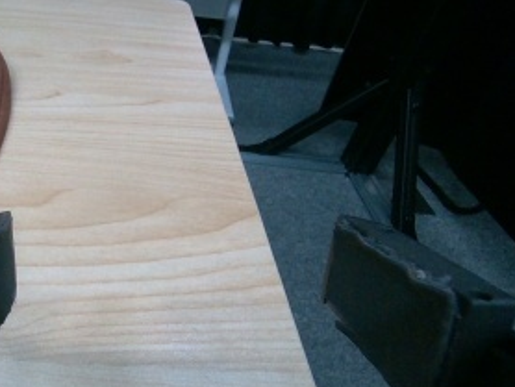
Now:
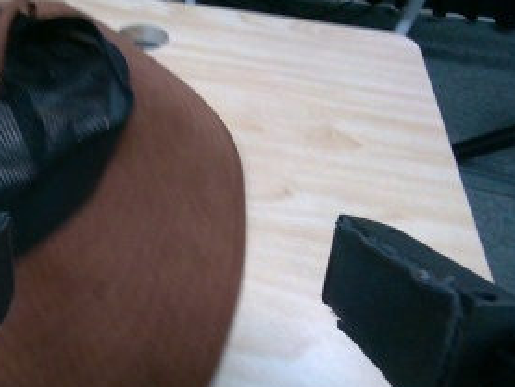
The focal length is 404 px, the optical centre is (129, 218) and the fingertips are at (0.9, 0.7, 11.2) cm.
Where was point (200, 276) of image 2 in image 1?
out of view
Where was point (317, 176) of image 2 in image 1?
[89, 81]
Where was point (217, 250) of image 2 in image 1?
out of view
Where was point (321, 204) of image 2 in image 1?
[90, 98]
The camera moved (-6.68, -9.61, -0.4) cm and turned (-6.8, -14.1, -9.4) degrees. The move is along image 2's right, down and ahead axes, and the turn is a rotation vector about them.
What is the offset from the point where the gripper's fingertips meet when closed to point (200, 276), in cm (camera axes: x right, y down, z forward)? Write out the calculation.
Match in image 1: out of view, so can't triangulate
Depth by eye ≈ 20.5 cm
Right of the camera = (x − centre x) × depth ÷ focal length = (200 − 129) × 20.5 ÷ 404 = 3.6 cm
Down from the camera = (y − centre y) × depth ÷ focal length = (276 − 218) × 20.5 ÷ 404 = 2.9 cm
Offset = (right, down, depth) − fingertips = (3.6, 2.9, 20.5) − (0.9, 0.7, 11.2) = (2.7, 2.2, 9.3) cm
Between the fingers? no
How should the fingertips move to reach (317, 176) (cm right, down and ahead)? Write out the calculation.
Match in image 1: (89, 81)
Lens distortion: small
Corrected for the turn = (89, 81) rotated by (6.8, 14.1, 9.4) degrees = (218, 26)
Parallax in y = 26 − 176 = -150 px
Pixels from centre = 26 − 218 = -192 px
Depth = (focal length × move down − pixels from centre × move ahead) ÷ parallax = (404 × (-9.61) − (-192) × (-0.4)) ÷ (-150) = (-3882.44 − 76.8) ÷ (-150) = -3959.24 ÷ (-150) = 26.4 cm
Right of the camera = (x − centre x) × depth ÷ focal length = (317 − 129) × 26.4 ÷ 404 = 12.3 cm
Down from the camera = (y − centre y) × depth ÷ focal length = (176 − 218) × 26.4 ÷ 404 = -2.7 cm
Offset = (right, down, depth) − fingertips = (12.3, -2.7, 26.4) − (0.9, 0.7, 11.2) = (11.4, -3.4, 15.2) cm
Between the fingers? no
